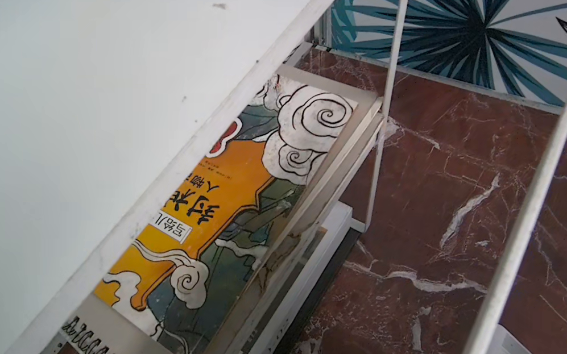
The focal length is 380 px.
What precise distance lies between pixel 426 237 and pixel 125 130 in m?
0.431

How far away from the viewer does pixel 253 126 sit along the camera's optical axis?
32.7 centimetres

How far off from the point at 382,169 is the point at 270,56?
424 millimetres

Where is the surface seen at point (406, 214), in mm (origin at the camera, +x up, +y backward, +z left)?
(-48, -516, -151)

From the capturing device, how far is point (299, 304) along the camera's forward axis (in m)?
0.425

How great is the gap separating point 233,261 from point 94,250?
153 mm

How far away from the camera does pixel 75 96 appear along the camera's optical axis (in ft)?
0.510

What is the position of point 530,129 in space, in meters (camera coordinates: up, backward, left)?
(0.054, -0.581, -0.322)

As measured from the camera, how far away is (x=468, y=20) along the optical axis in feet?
2.116

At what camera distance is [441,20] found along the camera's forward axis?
2.192 feet

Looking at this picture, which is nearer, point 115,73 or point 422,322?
point 115,73

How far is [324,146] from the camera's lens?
0.310 metres

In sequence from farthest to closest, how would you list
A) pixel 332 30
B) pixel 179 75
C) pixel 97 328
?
pixel 332 30, pixel 97 328, pixel 179 75

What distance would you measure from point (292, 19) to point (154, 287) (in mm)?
181

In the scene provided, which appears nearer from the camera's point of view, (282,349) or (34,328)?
(34,328)

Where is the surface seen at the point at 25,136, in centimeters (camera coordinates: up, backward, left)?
(1.6, -14.4, 10.6)

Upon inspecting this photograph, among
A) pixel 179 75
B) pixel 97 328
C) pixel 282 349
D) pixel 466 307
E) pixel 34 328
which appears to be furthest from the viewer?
pixel 466 307

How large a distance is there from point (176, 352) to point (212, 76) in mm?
160

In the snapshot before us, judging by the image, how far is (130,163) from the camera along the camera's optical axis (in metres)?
0.130

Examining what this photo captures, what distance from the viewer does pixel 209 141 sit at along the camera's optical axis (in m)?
0.143

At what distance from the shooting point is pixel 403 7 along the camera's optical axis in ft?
0.912

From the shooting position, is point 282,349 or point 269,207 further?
point 282,349

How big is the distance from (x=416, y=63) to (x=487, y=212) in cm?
32.3
